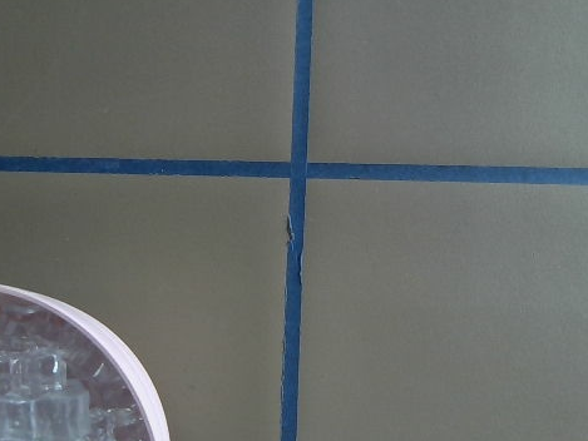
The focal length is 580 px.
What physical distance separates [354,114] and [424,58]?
0.06 meters

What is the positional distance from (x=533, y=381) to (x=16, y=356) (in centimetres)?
30.5

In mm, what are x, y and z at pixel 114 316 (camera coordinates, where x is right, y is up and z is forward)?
(-116, -62, 375)

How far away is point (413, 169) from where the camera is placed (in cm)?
36.4

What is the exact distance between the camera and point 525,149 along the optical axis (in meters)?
0.36

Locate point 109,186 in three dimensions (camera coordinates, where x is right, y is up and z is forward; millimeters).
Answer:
(-120, 22, 378)

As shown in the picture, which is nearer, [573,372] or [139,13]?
[573,372]

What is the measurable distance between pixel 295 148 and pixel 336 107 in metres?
0.04

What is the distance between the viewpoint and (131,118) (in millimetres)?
379

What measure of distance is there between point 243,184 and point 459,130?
0.14 meters

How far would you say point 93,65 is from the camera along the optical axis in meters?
0.38

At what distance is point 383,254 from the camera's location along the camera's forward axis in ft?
1.19

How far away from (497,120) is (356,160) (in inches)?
3.53

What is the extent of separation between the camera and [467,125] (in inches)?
14.26

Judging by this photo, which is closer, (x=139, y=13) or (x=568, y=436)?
(x=568, y=436)

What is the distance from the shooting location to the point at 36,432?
1.037 ft

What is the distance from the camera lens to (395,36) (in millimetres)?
367

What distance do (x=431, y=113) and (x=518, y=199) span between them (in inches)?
2.97

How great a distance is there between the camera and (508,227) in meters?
0.36

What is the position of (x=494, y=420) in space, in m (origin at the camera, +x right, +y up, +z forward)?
(0.123, -0.123, 0.355)
